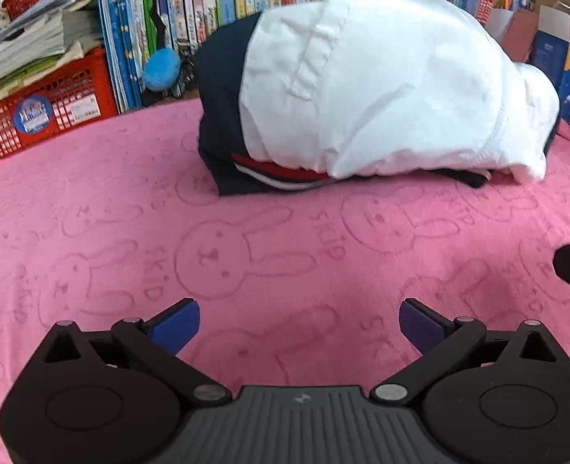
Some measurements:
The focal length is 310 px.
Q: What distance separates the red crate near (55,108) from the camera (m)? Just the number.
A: 0.447
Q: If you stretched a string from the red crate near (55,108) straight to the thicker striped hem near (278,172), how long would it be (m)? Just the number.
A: 0.535
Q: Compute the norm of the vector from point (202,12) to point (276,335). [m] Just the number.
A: 0.564
